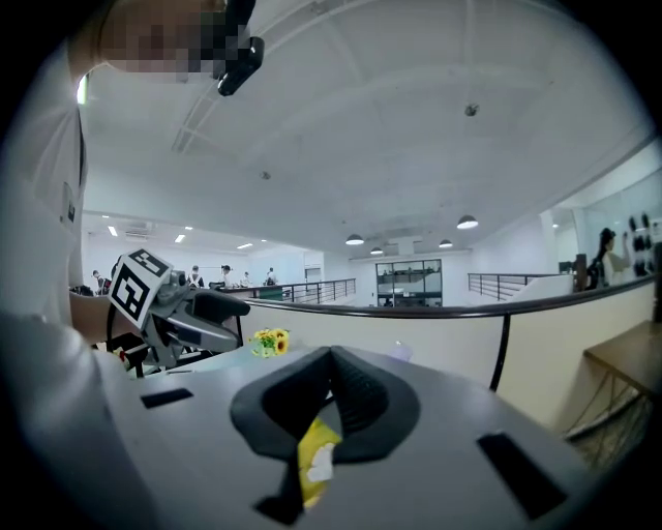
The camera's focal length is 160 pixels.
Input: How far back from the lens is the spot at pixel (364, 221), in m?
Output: Estimated at 5.8 m.
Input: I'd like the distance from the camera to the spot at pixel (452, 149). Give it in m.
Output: Approximately 2.3 m.
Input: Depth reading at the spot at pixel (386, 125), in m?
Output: About 2.0 m.
